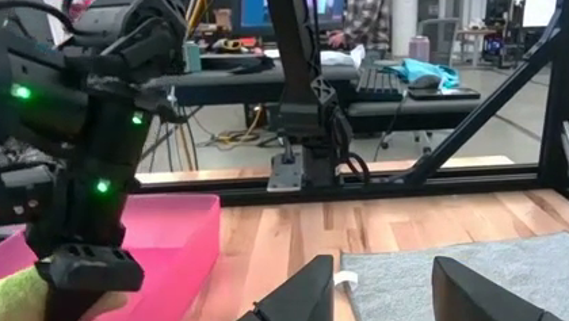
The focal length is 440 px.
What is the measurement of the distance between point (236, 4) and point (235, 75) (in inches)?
5.88

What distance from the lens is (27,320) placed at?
314 mm

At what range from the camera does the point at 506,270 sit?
437mm

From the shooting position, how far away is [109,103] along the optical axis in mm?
334

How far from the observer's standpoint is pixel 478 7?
4.337 metres

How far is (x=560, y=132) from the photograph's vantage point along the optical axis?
23.97 inches

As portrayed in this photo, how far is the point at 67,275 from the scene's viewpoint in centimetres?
29.9

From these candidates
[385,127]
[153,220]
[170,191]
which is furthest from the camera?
[385,127]

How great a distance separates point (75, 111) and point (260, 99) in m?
0.690

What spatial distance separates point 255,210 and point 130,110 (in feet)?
1.108

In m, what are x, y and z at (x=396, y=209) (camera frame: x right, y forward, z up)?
(0.161, 0.612, -0.070)

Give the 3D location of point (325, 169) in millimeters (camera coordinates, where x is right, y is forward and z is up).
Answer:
(64, 668, -15)

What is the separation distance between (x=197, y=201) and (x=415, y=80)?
832 millimetres

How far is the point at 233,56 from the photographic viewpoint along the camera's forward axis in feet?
3.584

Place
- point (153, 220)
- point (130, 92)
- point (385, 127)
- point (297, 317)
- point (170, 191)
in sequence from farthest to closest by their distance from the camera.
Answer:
point (385, 127) > point (170, 191) > point (153, 220) > point (130, 92) > point (297, 317)

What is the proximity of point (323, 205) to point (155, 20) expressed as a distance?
374 millimetres

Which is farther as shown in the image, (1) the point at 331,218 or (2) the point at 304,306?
(1) the point at 331,218

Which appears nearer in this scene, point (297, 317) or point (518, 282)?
point (297, 317)

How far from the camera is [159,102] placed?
1.210 ft

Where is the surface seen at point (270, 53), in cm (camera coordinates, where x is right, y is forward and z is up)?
(-3.4, 126.7, 29.6)

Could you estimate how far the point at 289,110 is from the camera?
65.0 cm

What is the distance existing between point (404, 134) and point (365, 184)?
414 mm

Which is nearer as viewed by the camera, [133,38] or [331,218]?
[133,38]
